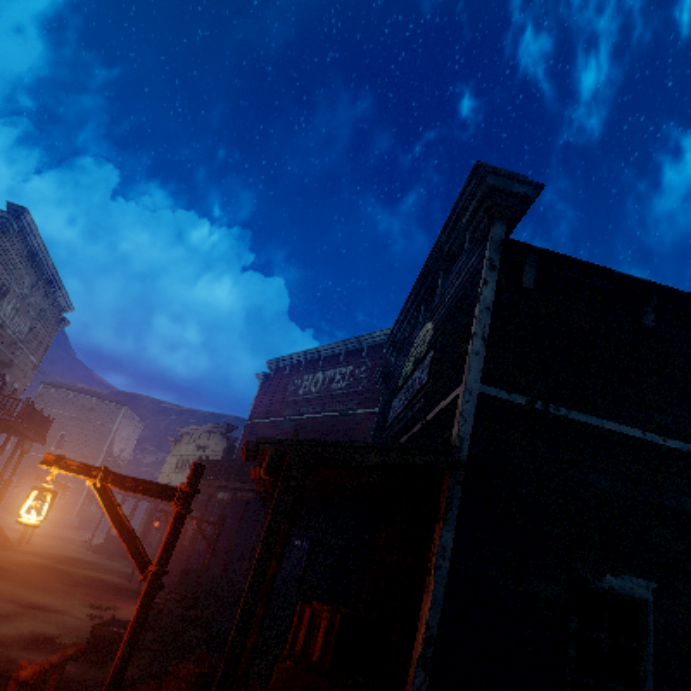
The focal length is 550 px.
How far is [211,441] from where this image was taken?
3833 centimetres

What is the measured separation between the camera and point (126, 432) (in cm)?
5889

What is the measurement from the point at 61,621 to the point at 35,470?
41.7 metres

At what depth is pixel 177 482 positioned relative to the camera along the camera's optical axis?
40065mm

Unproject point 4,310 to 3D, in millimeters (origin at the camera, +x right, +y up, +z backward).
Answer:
(-16030, 1870, -27658)

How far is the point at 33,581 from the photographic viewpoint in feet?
65.5

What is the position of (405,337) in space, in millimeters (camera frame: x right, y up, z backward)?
(1671, 271, -14946)

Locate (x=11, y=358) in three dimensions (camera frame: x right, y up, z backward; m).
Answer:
(-17.48, -0.46, -31.06)

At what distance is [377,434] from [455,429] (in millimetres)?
8916

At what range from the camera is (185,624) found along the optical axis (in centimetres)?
1495

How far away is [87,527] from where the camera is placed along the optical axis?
188 ft

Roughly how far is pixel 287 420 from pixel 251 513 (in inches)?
195

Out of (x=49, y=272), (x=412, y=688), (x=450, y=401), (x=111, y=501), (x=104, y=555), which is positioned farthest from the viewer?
(x=104, y=555)

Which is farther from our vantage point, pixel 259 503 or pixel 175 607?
pixel 259 503

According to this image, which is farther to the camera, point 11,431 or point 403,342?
point 11,431

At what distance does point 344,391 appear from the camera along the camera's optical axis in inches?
1088

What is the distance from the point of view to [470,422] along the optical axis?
671 cm

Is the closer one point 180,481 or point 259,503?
point 259,503

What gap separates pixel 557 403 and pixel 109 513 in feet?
17.6

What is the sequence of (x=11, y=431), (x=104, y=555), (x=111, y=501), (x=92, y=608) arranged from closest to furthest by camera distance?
(x=111, y=501) < (x=92, y=608) < (x=11, y=431) < (x=104, y=555)

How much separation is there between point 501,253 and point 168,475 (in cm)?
3889

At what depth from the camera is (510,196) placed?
7627 millimetres

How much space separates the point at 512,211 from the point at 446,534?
4.42m
